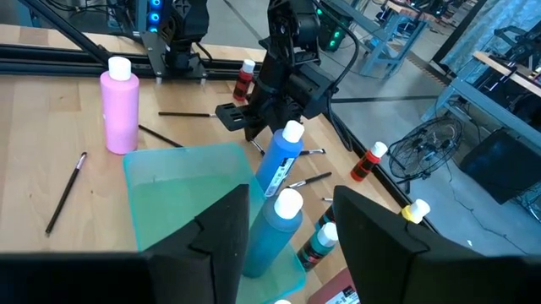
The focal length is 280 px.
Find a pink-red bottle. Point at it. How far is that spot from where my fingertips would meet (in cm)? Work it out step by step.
Where the fingertips would meet: pixel (295, 196), depth ≈ 10.9 cm
Pink-red bottle: pixel (119, 81), depth ≈ 38.1 cm
Forward = object depth - fingertip depth = 38.1 - 10.9 = 27.2 cm
Right of the fingertips ≈ -21.9 cm
Down from the fingertips ≈ -11.4 cm
Distance = √(forward² + right² + down²) = √(27.2² + (-21.9)² + (-11.4)²) = 36.7 cm
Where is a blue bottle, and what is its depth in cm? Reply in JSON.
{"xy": [279, 219], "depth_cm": 30.5}
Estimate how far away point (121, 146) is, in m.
0.45
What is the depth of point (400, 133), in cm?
270.5
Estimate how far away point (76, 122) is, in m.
0.48
